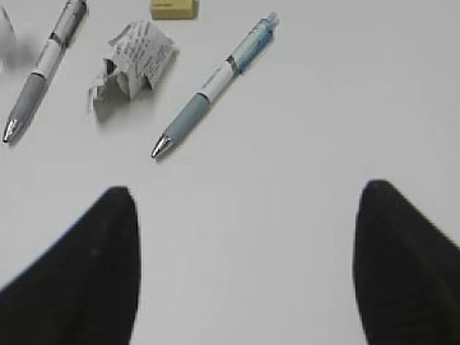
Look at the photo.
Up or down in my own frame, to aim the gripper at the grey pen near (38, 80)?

In the gripper frame, pointing straight at the grey pen near (38, 80) requires the gripper to move down.

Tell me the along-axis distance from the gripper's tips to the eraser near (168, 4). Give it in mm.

About 357 mm, forward only.

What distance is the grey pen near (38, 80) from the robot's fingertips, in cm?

The fingertips are 34.3 cm from the grey pen near (38, 80).

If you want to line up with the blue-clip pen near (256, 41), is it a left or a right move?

Hmm, right.

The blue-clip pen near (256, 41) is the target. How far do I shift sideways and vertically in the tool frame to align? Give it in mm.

In the tool frame, pointing the fingers straight at the blue-clip pen near (256, 41) calls for a shift of 12 mm to the right and 71 mm down.

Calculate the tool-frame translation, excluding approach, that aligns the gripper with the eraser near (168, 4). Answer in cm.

Aligning the claw with the eraser near (168, 4) in the gripper's own frame takes 5.3 cm to the left and 5.4 cm down.

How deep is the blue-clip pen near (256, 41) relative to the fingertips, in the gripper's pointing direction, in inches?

12.7 in in the pointing direction.

